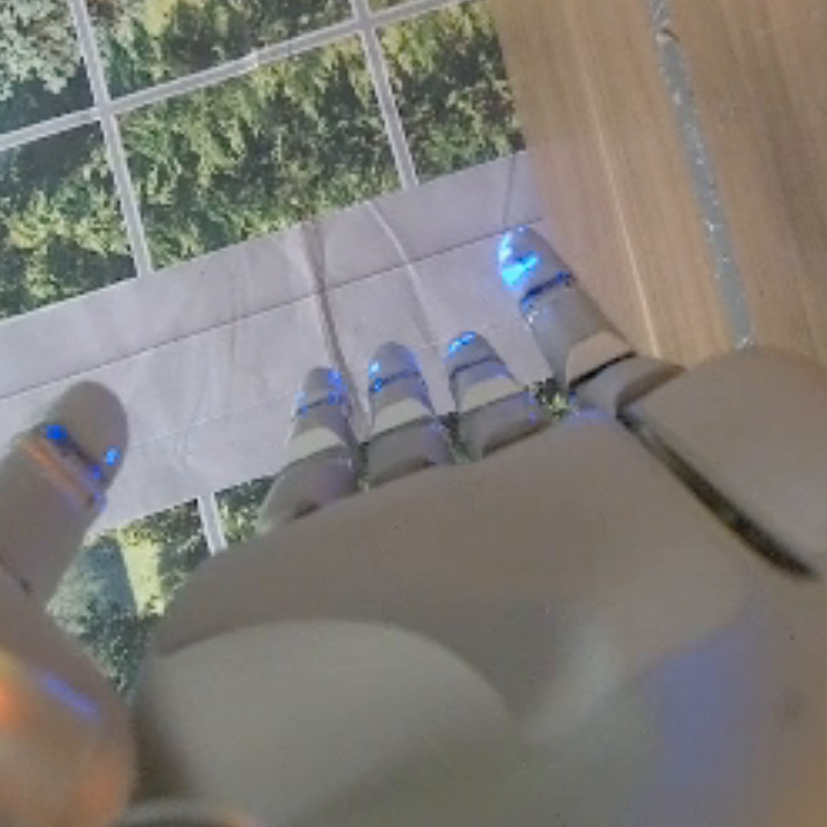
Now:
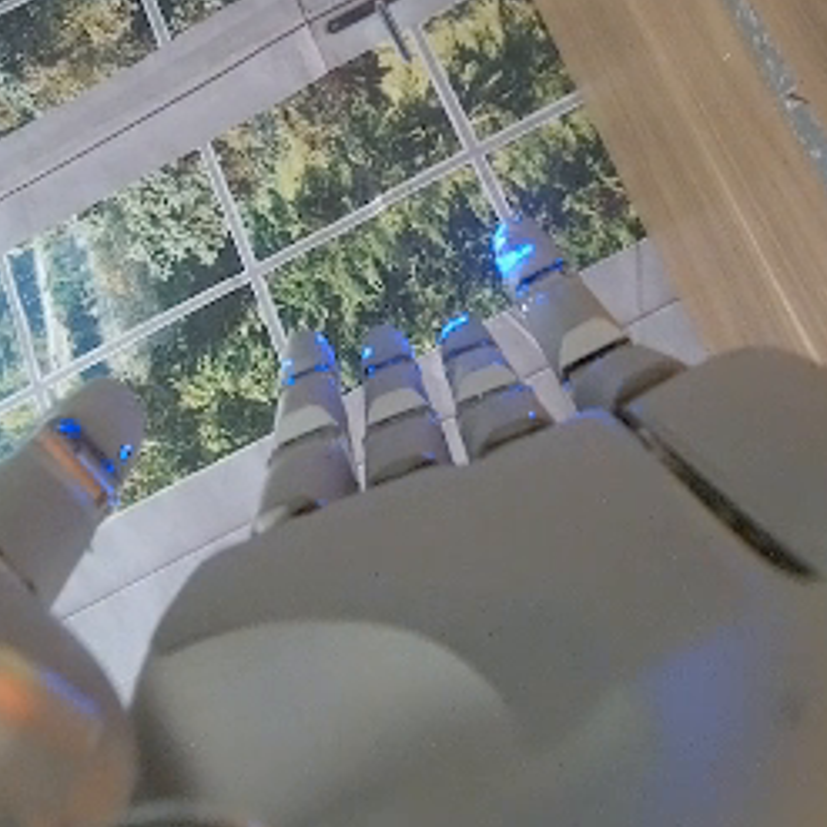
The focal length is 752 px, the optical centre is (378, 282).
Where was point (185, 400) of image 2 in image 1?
[12, 237]
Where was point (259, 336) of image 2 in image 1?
[103, 181]
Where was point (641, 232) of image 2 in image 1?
[518, 144]
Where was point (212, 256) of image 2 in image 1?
[59, 83]
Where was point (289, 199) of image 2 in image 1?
[155, 35]
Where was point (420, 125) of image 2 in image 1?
out of view
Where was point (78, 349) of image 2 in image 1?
out of view
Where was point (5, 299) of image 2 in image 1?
out of view
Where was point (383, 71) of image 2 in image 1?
out of view
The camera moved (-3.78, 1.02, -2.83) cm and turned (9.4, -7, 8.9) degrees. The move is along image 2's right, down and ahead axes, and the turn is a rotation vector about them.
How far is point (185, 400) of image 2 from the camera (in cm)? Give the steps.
Match in image 1: (12, 237)
Lens distortion: small, but non-square pixels can throw off triangulation
Depth ≈ 58.6 cm
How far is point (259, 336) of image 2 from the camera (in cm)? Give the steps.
Match in image 1: (103, 181)
Lens distortion: small, but non-square pixels can throw off triangulation
Depth ≈ 58.8 cm
